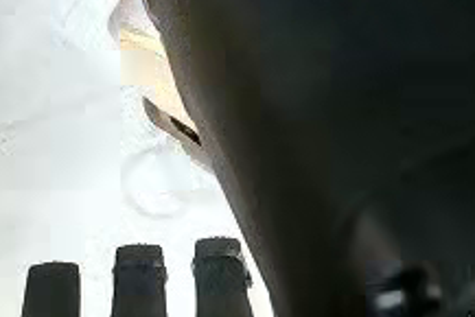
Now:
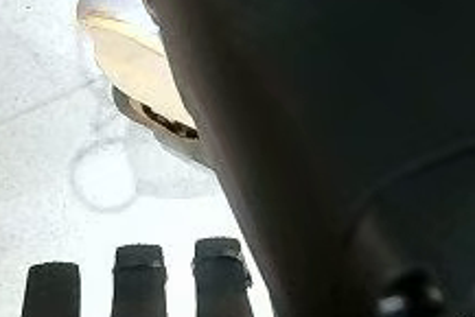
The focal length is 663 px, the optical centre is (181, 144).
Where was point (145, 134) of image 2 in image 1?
[176, 145]
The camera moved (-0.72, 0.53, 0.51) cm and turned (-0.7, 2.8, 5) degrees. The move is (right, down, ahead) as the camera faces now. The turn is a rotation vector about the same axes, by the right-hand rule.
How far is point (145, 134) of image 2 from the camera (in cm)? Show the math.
In image 1: (176, 145)
Lens distortion: small
Without the rotation = (176, 145) rotated by (0.7, -2.8, -5) degrees = (143, 139)
Parallax in y = 139 − 134 = 5 px, too small to triangulate
Estimated depth ≈ 78.2 cm
